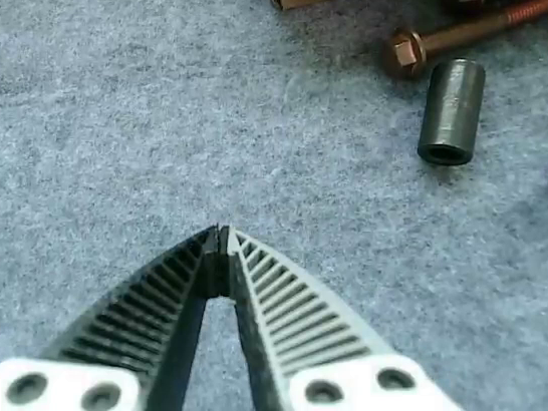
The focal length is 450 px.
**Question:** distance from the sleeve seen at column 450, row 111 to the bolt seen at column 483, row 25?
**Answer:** 1.6 in

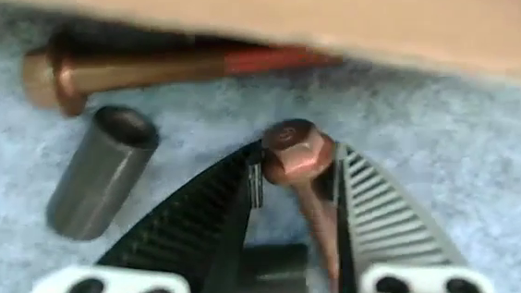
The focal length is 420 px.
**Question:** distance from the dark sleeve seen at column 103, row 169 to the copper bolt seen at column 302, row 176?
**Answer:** 2.1 in

